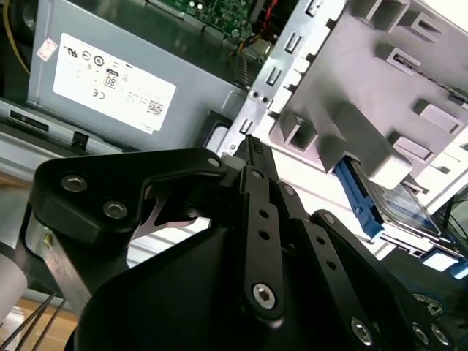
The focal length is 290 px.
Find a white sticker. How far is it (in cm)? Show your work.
Position in the image: (93, 78)
Endpoints: (58, 62), (167, 109)
Apparent span = √((167 - 58)² + (109 - 62)²) = 119 px
True span ≈ 7.7 cm
Depth = focal length × true span / apparent span = 290 × 7.7 / 119 = 18.8 cm
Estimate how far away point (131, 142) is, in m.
0.220
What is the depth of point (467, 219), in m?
1.313
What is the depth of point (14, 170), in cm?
42.6
